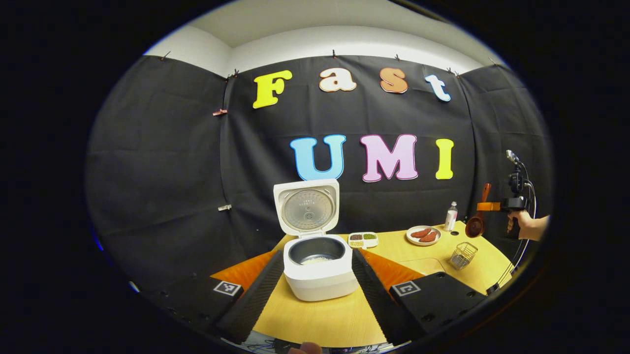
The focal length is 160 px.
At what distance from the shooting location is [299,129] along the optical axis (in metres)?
0.913

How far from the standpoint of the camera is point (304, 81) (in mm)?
850

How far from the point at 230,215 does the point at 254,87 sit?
1.069m

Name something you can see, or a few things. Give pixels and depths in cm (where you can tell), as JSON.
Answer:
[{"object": "white rice cooker", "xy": [320, 275], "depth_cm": 34.2}, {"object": "small bottle", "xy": [450, 216]}, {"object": "wire chopstick holder", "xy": [462, 254]}, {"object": "wooden table", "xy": [320, 322]}, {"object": "wooden spoon", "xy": [476, 223]}]

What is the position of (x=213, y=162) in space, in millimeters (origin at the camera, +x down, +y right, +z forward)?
(-127, -669, 871)

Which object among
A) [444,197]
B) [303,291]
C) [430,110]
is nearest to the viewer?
[303,291]

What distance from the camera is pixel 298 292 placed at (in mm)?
350

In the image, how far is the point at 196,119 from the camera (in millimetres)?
710

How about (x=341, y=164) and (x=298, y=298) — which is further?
(x=341, y=164)

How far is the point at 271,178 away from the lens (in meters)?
0.983

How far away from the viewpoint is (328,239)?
0.589 m

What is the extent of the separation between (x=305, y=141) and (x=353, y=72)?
25.27 inches

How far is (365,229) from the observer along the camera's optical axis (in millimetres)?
941

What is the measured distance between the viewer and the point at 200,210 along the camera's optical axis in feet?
2.403

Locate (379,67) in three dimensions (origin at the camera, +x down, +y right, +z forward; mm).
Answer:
(-869, 431, 733)

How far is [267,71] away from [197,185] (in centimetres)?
102.9

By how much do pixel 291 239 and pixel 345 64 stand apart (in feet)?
4.435

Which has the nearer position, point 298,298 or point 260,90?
point 298,298
